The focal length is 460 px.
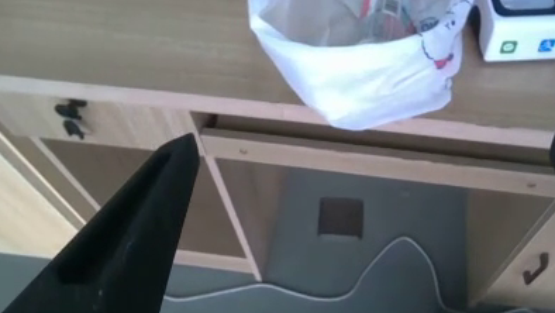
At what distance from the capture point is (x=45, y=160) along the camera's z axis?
0.743 metres

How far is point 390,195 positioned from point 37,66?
0.838 m

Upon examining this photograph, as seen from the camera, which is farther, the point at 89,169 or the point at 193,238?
the point at 193,238

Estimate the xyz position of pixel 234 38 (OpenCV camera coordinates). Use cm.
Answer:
(-4.7, -13.4, 54.7)

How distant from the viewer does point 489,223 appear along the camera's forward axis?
0.883m

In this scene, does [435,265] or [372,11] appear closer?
[372,11]

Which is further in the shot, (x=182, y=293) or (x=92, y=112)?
(x=182, y=293)

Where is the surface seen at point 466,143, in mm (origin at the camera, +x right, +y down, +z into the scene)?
(226, -16, 534)

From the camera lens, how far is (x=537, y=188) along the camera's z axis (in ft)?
1.774

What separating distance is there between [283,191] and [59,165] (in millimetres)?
540

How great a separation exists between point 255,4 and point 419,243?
2.657 feet

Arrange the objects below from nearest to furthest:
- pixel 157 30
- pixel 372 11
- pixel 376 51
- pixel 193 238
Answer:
pixel 376 51, pixel 372 11, pixel 157 30, pixel 193 238

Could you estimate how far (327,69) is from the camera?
0.397m

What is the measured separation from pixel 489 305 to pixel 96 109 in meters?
0.868

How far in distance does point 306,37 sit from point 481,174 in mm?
264

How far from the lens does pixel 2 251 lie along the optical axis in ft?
3.514

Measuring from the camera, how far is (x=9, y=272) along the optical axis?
3.774 ft

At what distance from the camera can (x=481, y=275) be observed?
0.899 m

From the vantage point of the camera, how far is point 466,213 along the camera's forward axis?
1090mm

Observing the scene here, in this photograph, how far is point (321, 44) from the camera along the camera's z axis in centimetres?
52.1

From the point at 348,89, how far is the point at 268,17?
10.5 cm

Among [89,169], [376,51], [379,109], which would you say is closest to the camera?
[376,51]

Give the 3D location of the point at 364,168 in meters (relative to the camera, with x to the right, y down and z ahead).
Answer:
(0.111, 0.016, 0.581)
